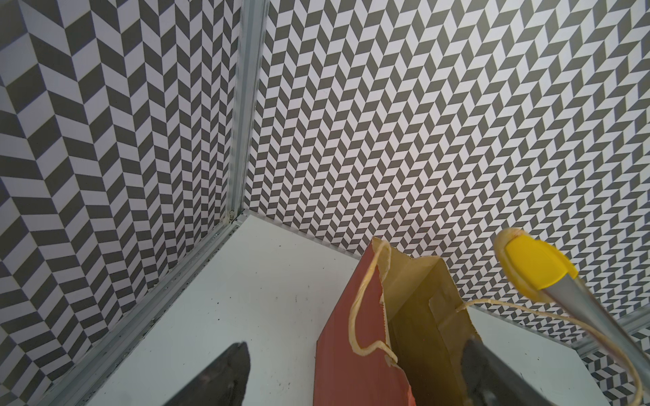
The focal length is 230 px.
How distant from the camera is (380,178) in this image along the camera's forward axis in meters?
0.51

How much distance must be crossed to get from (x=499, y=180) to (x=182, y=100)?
1.959 feet

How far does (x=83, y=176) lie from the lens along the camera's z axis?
0.761 feet

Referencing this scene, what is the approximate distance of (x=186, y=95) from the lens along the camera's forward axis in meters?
0.32

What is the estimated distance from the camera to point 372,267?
0.851 feet

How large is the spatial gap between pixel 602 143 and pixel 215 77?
2.325 ft

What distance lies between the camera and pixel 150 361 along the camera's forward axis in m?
0.32

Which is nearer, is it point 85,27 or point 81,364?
point 85,27

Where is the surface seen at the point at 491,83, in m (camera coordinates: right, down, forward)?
(0.274, -0.211, 0.397)

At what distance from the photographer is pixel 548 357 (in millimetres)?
652

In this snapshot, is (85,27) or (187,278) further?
(187,278)

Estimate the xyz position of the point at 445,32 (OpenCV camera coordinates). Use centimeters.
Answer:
(18.0, -27.2, 36.9)

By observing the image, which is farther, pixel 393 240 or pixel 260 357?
pixel 393 240

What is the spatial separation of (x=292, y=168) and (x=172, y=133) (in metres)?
0.24

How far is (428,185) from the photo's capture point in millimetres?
504

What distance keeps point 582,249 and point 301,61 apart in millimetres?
754

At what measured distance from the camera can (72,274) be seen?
26.0 cm

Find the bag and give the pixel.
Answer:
(352, 352)
